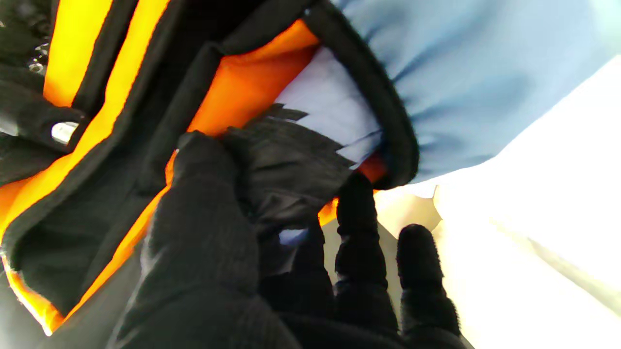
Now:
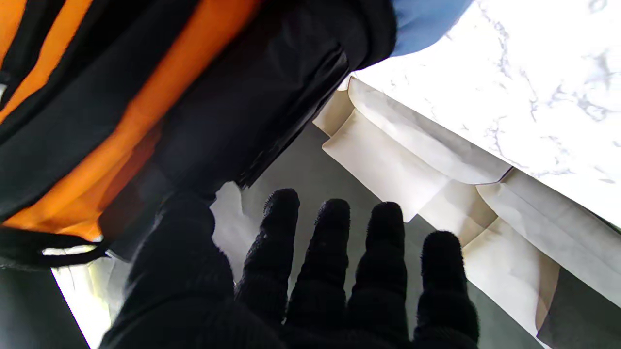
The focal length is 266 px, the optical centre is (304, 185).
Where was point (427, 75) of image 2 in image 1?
[585, 212]
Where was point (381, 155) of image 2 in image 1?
[481, 288]
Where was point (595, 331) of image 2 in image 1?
out of view
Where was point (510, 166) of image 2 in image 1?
out of view
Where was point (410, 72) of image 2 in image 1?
[547, 201]
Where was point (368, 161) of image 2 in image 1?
[461, 293]
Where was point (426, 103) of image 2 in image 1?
[572, 244]
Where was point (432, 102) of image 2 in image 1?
[586, 246]
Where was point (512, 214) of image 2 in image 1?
out of view
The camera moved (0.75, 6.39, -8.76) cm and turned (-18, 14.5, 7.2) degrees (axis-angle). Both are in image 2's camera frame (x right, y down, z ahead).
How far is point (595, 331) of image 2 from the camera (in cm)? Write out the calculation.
Same point in image 1: out of view, so can't triangulate
Depth by eye ≈ 49.2 cm
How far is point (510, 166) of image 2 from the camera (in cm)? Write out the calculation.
Same point in image 1: out of view, so can't triangulate
Depth by eye ≈ 56.7 cm
